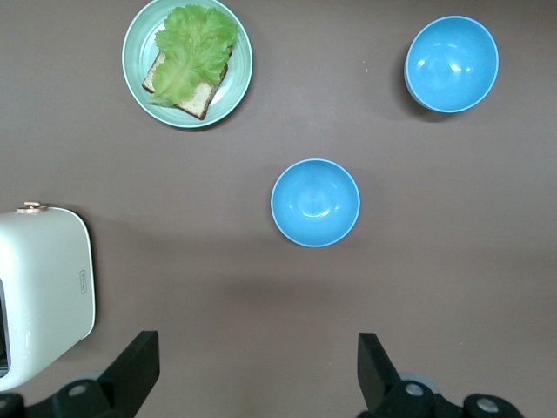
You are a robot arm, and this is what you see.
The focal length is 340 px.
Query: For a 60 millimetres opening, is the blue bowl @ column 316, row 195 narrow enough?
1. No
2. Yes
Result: 1.
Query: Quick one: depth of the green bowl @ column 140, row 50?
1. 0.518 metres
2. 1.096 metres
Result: 1.
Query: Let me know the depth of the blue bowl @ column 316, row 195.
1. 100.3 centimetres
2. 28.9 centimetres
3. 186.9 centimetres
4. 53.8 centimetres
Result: 4.
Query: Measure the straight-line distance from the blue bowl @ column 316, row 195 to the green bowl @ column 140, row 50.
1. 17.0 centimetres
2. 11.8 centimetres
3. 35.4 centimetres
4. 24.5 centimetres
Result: 3.
